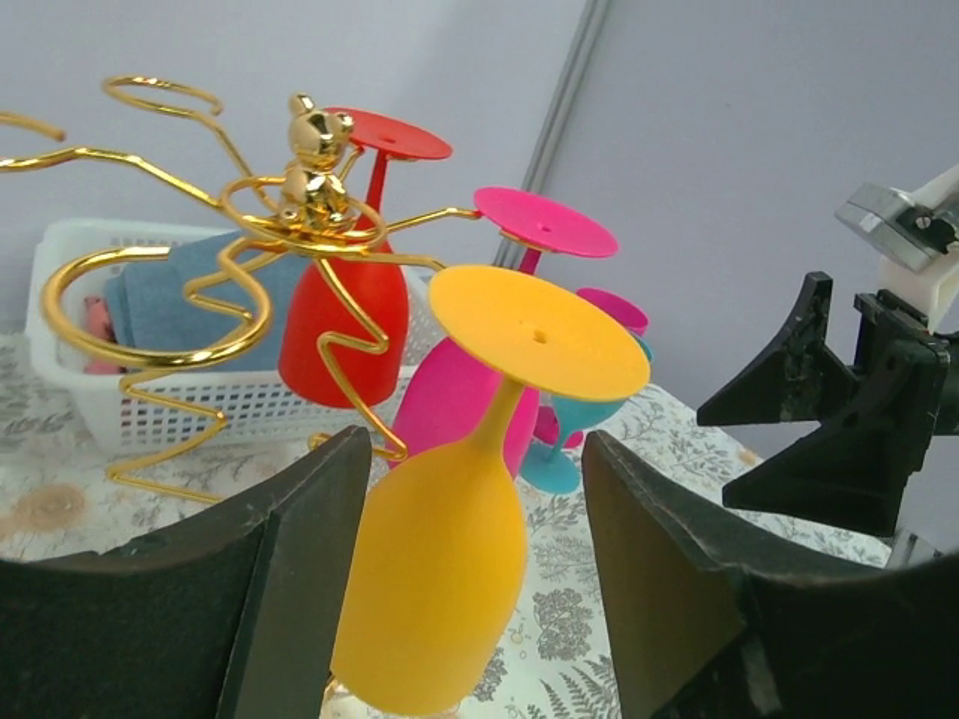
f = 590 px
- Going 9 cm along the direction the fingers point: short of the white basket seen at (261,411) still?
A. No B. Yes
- B. Yes
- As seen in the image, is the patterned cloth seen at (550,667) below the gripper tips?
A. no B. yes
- B. yes
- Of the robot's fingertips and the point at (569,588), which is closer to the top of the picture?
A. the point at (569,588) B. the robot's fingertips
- B. the robot's fingertips
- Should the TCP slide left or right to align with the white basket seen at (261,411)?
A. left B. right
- A. left
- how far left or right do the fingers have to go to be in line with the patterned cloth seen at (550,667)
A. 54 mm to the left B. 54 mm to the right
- B. 54 mm to the right
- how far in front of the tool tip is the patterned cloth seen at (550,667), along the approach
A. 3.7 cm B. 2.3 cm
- B. 2.3 cm
